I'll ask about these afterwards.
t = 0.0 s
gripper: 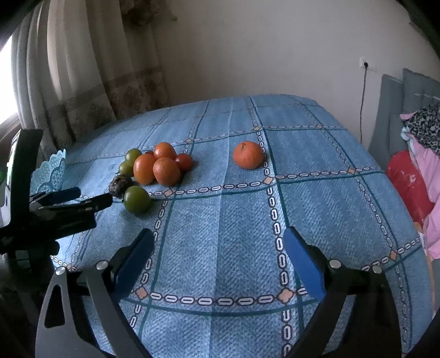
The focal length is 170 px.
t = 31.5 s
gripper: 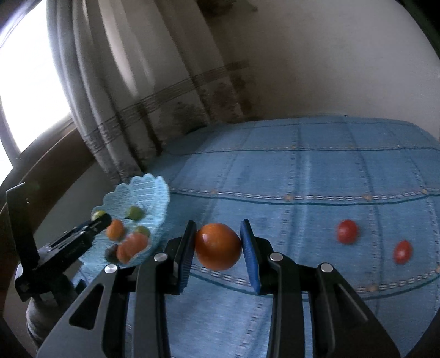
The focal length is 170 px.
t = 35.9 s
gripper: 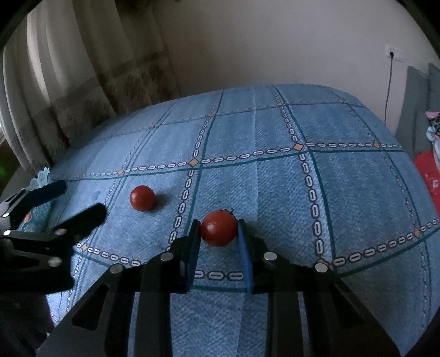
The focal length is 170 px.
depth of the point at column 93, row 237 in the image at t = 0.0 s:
0.173m.
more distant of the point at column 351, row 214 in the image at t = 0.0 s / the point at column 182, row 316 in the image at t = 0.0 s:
The point at column 351, row 214 in the image at t = 0.0 s.
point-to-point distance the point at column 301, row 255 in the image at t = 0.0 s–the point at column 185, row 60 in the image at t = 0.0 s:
1.238m.
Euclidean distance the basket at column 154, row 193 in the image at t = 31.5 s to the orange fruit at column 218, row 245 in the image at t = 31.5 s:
0.240m.
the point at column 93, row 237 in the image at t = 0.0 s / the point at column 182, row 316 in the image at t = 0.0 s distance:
0.159m.
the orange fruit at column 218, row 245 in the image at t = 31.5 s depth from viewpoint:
0.103m.
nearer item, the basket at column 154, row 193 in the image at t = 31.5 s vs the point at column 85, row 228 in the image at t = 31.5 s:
The point at column 85, row 228 in the image at t = 31.5 s.
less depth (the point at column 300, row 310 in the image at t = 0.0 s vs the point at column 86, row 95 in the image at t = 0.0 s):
The point at column 300, row 310 in the image at t = 0.0 s.
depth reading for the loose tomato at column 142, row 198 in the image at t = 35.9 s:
0.162m.
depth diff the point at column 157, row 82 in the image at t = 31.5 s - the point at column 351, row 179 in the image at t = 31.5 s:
0.263m.
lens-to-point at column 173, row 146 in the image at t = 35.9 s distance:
0.243m.
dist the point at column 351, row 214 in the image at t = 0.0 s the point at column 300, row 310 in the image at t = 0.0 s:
0.110m.
